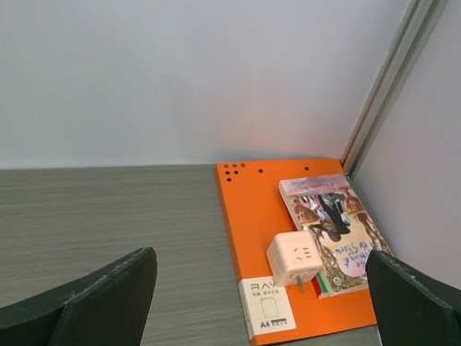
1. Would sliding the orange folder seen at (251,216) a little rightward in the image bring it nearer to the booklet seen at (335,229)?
yes
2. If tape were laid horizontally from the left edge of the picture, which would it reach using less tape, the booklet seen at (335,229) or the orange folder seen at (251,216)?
the orange folder
